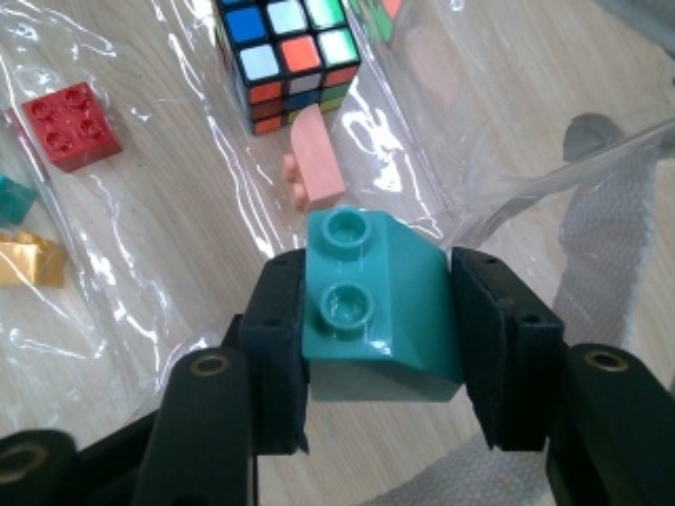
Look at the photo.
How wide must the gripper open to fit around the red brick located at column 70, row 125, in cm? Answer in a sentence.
The width of the red brick located at column 70, row 125 is 3.1 centimetres.
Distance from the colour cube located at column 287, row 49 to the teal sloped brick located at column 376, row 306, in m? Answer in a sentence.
The distance separating the teal sloped brick located at column 376, row 306 and the colour cube located at column 287, row 49 is roughly 0.158 metres.
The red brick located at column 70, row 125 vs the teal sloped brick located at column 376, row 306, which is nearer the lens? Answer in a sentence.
For the red brick located at column 70, row 125 versus the teal sloped brick located at column 376, row 306, closer to the camera is the teal sloped brick.
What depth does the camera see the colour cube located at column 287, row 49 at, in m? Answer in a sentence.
Seen from the camera, the colour cube located at column 287, row 49 lies at a depth of 0.204 metres.
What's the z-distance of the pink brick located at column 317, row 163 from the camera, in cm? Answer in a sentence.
Seen from the camera, the pink brick located at column 317, row 163 lies at a depth of 22.8 centimetres.
